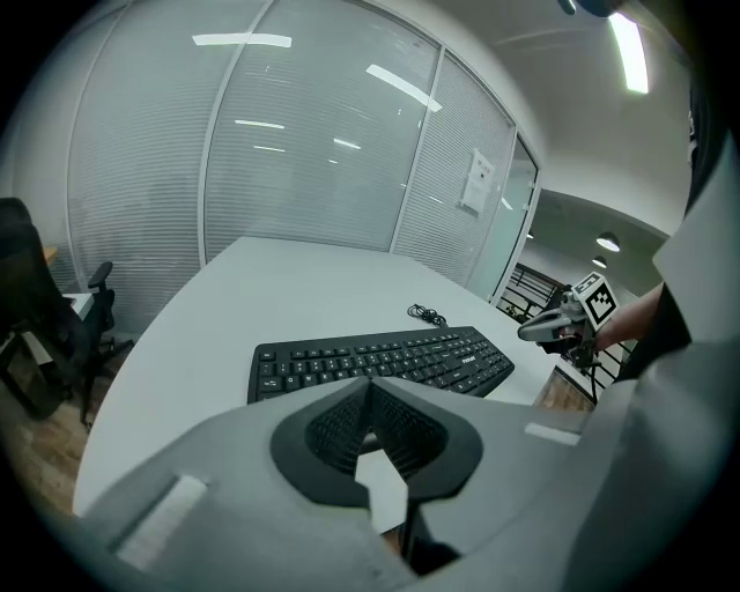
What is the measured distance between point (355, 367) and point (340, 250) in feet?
2.51

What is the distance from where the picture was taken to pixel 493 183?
125.1 cm

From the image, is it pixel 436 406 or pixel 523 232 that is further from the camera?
pixel 523 232

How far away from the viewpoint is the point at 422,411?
0.07 meters

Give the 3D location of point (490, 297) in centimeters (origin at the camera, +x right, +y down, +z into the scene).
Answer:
(163.0, 5.5, 212.9)

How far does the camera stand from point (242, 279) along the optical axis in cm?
41.5

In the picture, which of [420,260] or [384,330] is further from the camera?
[420,260]

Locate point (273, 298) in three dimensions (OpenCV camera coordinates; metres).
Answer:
(-0.233, 0.012, 0.380)

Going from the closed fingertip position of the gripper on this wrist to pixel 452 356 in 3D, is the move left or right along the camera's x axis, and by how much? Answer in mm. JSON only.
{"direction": "right", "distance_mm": 131}

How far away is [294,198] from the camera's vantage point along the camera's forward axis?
0.77 m

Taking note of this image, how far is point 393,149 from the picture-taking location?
0.83 metres

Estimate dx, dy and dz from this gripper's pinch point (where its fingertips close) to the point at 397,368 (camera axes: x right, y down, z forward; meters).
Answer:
(0.026, 0.050, 0.118)

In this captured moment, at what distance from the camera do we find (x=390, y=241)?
1106mm

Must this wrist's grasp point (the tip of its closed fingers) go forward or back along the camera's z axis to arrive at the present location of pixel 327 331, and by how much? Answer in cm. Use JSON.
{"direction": "forward", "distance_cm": 21.7}

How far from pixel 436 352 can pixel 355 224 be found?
871 mm

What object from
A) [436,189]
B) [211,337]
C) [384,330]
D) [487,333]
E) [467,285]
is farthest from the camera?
[467,285]

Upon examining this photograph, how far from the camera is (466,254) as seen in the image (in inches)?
58.66

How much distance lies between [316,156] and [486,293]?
226.7 cm

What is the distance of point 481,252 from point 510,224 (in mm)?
643

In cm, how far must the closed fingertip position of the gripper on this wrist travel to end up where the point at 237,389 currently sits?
20.6

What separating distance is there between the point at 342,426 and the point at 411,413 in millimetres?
37

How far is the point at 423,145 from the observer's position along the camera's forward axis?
0.88 metres

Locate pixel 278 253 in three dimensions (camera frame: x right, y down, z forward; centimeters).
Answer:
(-37.7, -16.0, 64.1)

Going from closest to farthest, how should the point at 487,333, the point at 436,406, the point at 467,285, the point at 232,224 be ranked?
the point at 436,406 → the point at 487,333 → the point at 232,224 → the point at 467,285

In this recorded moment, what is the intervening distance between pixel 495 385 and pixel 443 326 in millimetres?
177

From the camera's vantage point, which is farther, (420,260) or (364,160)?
(420,260)

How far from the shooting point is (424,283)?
2.308 feet
